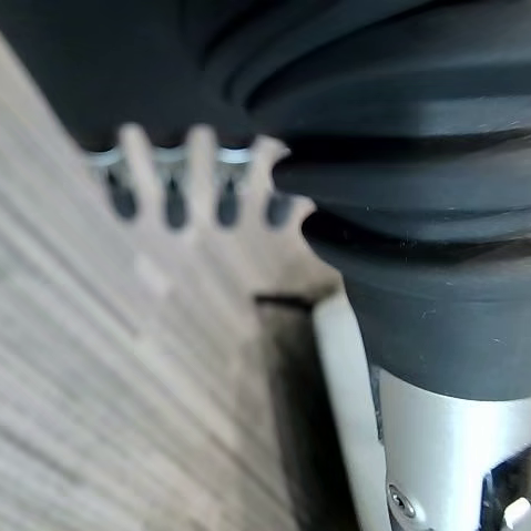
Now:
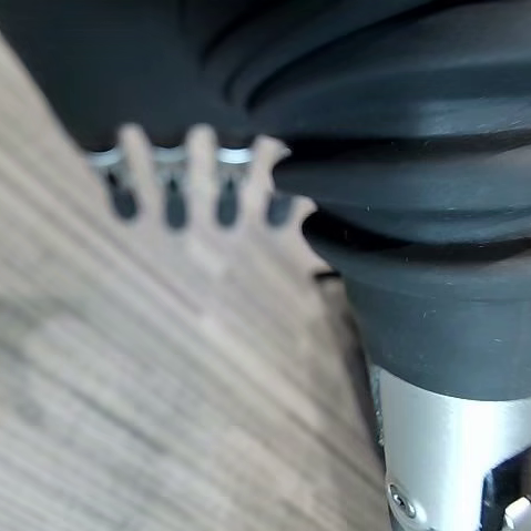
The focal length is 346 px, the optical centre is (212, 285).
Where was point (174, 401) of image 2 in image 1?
[98, 429]
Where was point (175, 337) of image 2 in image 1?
[109, 361]
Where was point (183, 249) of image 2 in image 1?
[130, 266]
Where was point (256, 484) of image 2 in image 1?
[169, 507]
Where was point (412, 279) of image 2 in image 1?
on the gripper
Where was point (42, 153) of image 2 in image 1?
out of view
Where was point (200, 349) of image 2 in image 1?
[132, 374]
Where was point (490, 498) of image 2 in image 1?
on the gripper
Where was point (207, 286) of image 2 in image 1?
[150, 308]
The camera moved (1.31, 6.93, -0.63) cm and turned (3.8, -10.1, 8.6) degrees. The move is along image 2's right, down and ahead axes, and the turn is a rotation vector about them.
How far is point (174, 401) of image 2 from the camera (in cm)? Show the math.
Match in image 1: (98, 429)
Lens distortion: small
Corrected for the turn = (98, 429) rotated by (-3.8, 10.1, -8.6) degrees = (184, 462)
Parallax in y = 462 - 401 = 61 px
Pixels from centre = 462 - 285 = 177 px
Depth = (focal length × move down - pixels from centre × move ahead) / parallax = (346 × 6.93 - 177 × (-0.63)) / 61 = (2397.78 - (-111.51)) / 61 = 2509.29 / 61 = 41.1 cm
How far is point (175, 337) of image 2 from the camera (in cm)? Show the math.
Match in image 1: (109, 361)
Lens distortion: small
Corrected for the turn = (109, 361) rotated by (-3.8, 10.1, -8.6) degrees = (185, 392)
Parallax in y = 392 - 337 = 55 px
Pixels from centre = 392 - 285 = 107 px
Depth = (focal length × move down - pixels from centre × move ahead) / parallax = (346 × 6.93 - 107 × (-0.63)) / 55 = (2397.78 - (-67.41)) / 55 = 2465.19 / 55 = 44.8 cm
